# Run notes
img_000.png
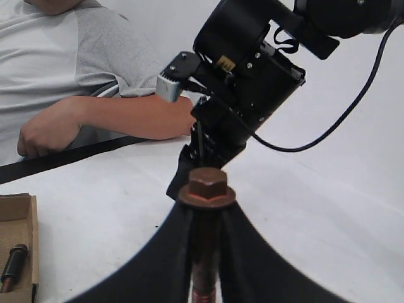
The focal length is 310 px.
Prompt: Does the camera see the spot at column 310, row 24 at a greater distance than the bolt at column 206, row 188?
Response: yes

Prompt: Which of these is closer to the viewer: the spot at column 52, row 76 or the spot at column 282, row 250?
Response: the spot at column 282, row 250

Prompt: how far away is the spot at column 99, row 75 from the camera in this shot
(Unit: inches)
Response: 28.5 inches

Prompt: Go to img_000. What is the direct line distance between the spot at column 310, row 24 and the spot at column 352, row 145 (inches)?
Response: 19.4 inches

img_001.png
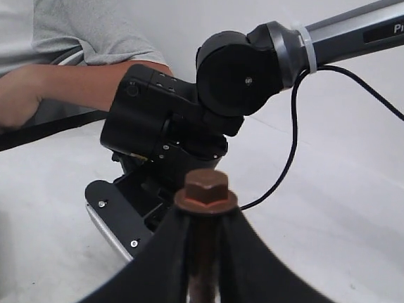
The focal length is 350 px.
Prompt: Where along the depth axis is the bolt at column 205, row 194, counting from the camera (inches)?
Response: 4.1 inches

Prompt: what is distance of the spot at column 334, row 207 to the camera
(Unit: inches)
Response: 23.2 inches

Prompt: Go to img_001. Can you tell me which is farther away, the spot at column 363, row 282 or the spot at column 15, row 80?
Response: the spot at column 15, row 80

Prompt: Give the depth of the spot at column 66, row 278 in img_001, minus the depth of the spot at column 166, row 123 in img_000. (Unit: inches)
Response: -12.9 inches

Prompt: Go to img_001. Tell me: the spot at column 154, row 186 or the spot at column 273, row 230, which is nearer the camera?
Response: the spot at column 154, row 186

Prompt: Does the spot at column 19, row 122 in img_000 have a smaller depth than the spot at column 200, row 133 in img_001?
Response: no

